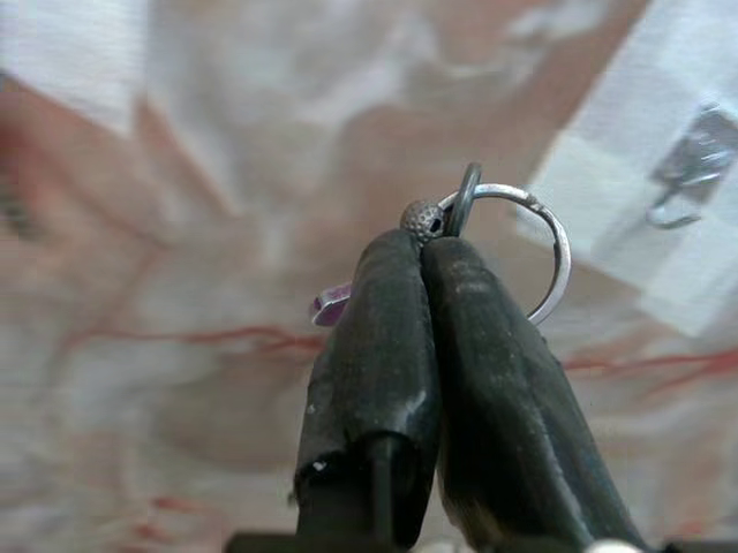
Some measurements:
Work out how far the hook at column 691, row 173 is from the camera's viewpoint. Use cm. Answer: Somewhere near 14.6 centimeters.
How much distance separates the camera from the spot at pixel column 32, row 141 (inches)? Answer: It's 4.8 inches away.
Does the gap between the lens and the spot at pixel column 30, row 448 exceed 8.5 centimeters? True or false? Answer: true
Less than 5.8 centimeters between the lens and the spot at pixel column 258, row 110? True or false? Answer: false
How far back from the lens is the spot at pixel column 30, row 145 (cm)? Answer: Looks like 12.2 centimeters.
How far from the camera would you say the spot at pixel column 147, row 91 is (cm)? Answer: It's about 11.9 centimeters away.
